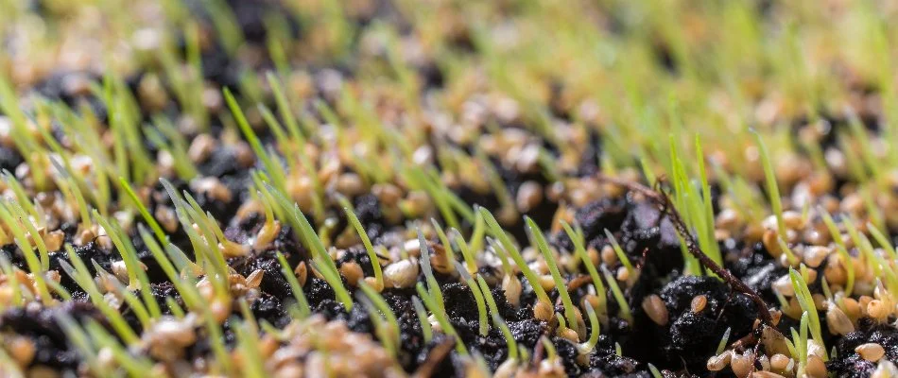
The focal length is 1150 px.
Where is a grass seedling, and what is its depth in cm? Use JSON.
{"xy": [313, 247], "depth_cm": 14.4}
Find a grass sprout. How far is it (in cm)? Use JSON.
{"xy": [554, 272], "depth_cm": 14.1}
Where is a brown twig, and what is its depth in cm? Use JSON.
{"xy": [693, 244], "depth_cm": 14.9}
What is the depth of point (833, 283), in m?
0.154
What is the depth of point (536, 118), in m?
0.195
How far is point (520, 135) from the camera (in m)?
0.191
